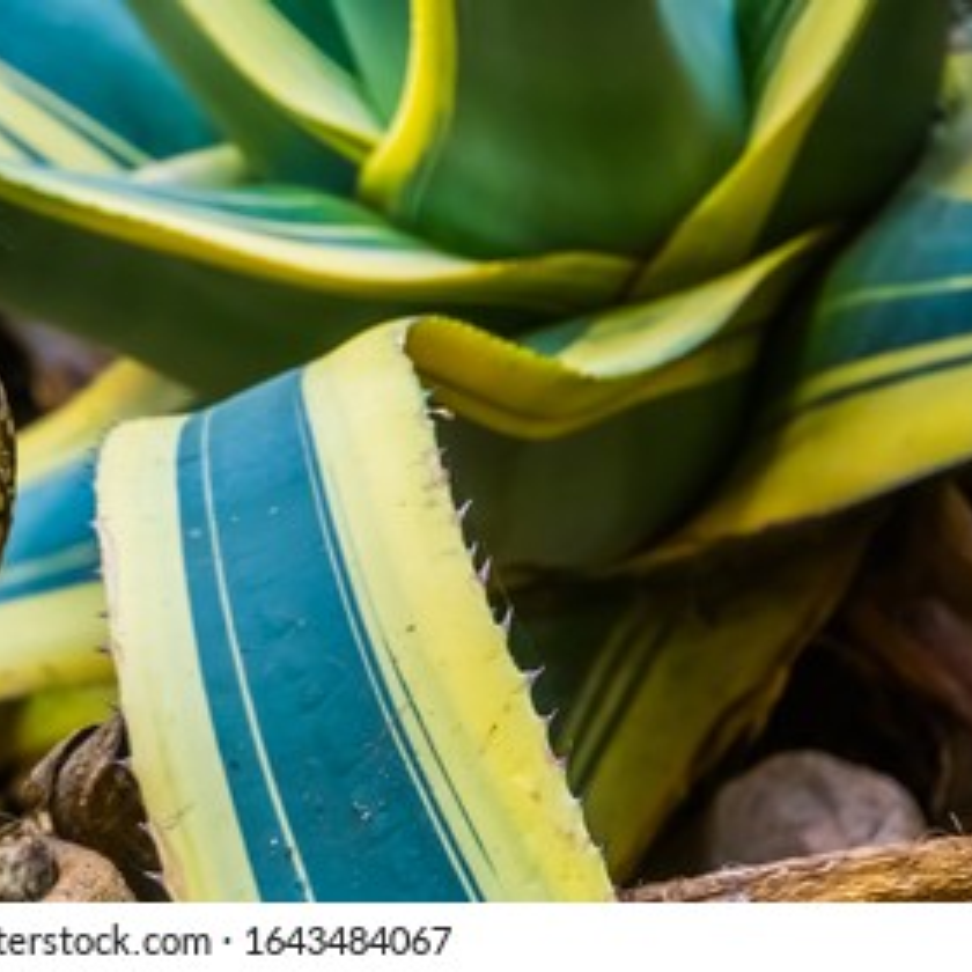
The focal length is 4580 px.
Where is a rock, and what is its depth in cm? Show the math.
Position in the image: (807, 810)
Opposite edges: (706, 824), (914, 800)
Apparent size = √((914 - 706)² + (824 - 800)²) = 209 px
Real size ≈ 6.5 cm
Depth = focal length × real size / apparent size = 4580 × 6.5 / 209 = 142.4 cm
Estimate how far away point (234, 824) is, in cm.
115.0
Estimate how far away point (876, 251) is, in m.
1.44
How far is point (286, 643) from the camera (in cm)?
119.6
